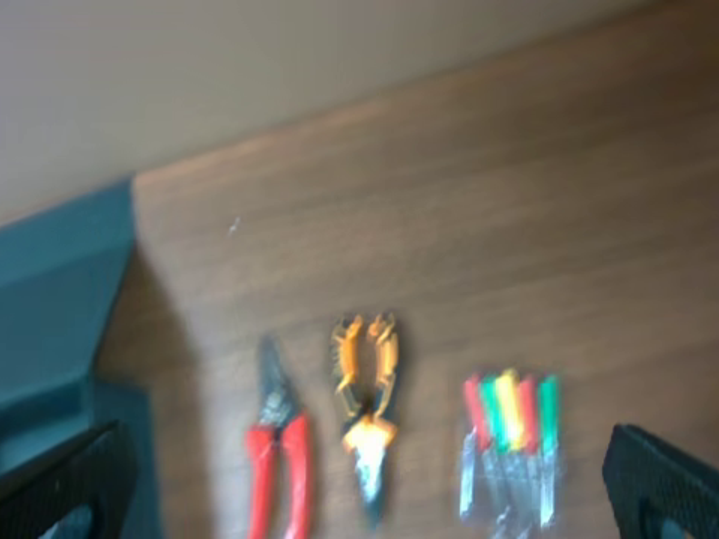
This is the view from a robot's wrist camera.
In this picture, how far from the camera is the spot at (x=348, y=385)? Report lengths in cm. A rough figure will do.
About 39 cm from the camera.
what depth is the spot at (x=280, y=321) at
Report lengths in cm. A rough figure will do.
I'd say 44 cm.
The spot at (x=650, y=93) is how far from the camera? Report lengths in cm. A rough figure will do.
Roughly 46 cm.
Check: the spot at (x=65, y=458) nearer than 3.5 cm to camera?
no
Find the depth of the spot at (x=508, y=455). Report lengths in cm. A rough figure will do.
I'd estimate 36 cm.
